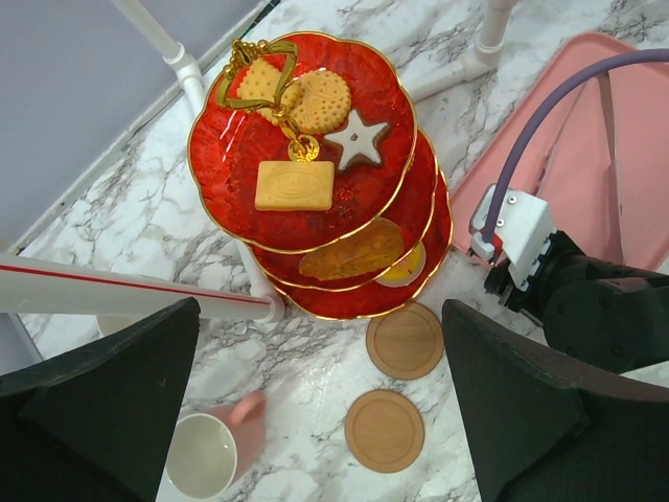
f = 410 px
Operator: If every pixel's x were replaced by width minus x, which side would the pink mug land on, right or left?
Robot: right
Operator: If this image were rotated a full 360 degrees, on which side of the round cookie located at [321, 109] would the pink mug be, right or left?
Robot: left
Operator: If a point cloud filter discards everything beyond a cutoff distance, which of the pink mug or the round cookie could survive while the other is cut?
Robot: the round cookie
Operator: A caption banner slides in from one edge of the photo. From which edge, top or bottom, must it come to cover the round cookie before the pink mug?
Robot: top
